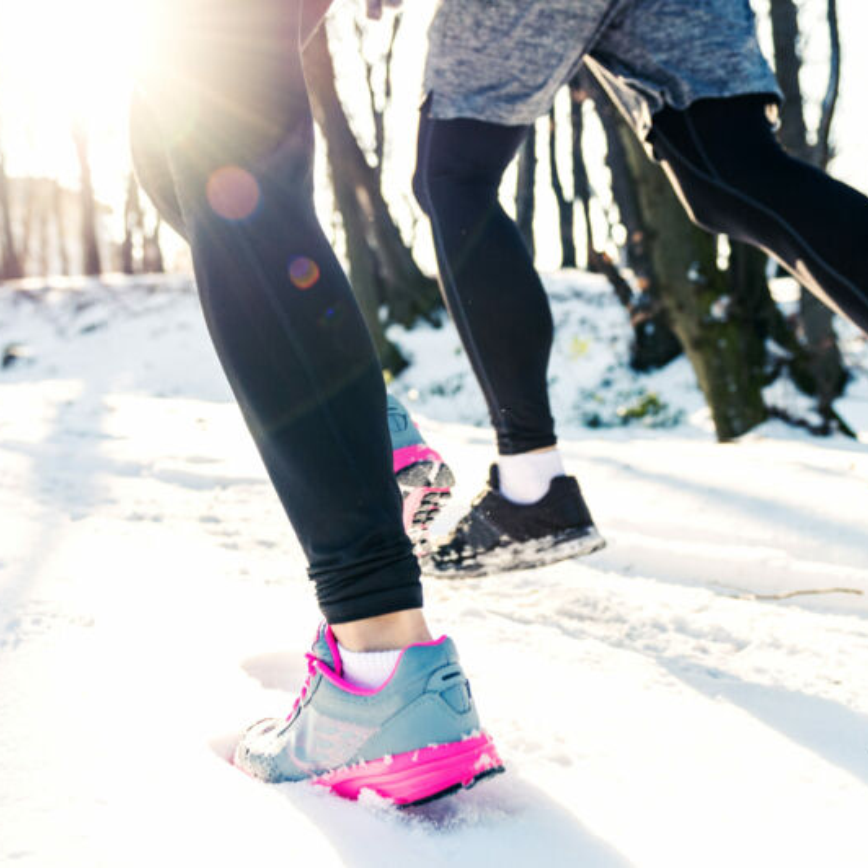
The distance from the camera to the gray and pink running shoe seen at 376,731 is 109.4 cm.
